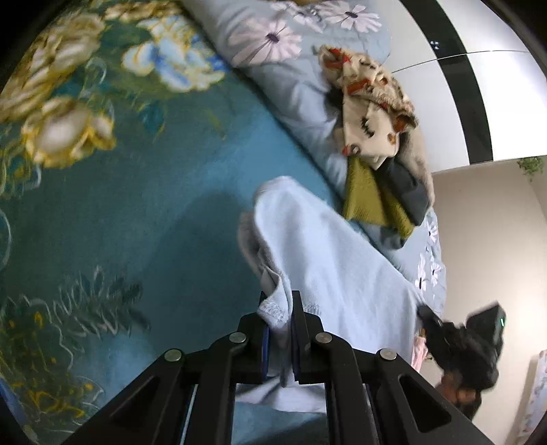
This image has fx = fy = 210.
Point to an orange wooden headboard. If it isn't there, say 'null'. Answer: null
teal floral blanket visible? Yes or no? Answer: yes
